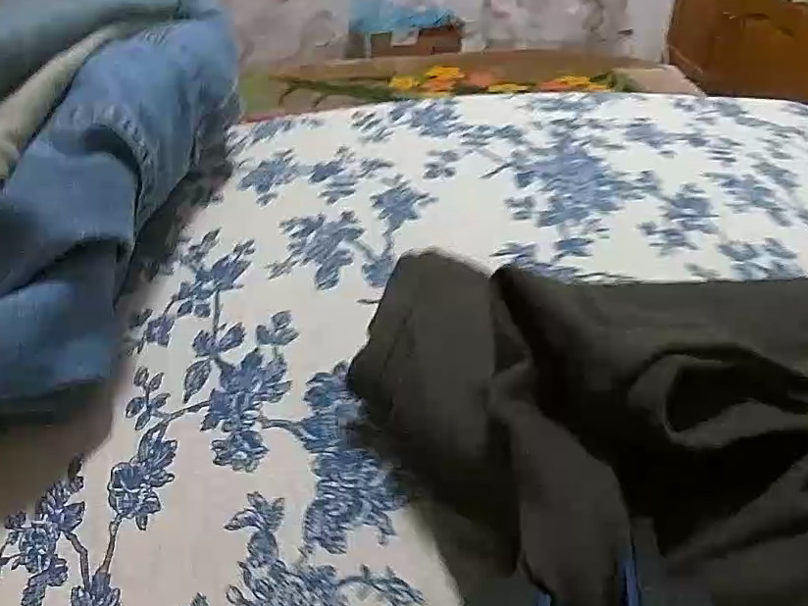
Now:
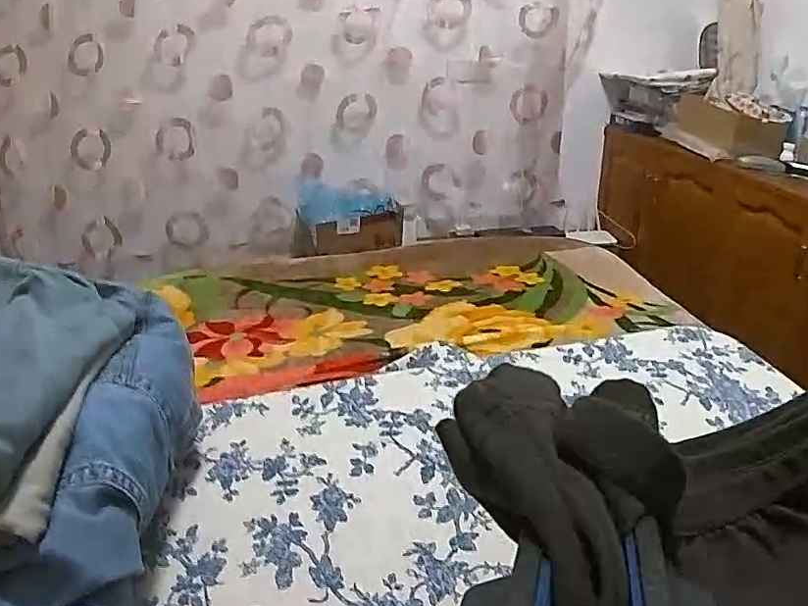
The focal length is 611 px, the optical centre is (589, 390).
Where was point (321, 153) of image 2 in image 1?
out of view
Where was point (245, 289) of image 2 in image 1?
[292, 88]
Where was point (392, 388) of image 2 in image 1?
[477, 108]
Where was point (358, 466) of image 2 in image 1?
[435, 169]
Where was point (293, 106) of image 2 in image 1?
out of view
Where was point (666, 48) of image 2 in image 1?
out of view
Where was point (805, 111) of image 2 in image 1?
out of view
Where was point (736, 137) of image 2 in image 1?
out of view
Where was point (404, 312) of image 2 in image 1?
hidden
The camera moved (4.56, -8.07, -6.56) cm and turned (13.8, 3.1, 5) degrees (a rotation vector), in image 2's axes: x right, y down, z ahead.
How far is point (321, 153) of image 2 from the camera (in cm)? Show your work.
Same point in image 1: out of view, so can't triangulate
Estimated depth ≈ 179.9 cm
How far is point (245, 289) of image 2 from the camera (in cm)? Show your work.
Same point in image 1: (292, 88)
Lens distortion: too large to triangulate
Estimated depth ≈ 117.9 cm
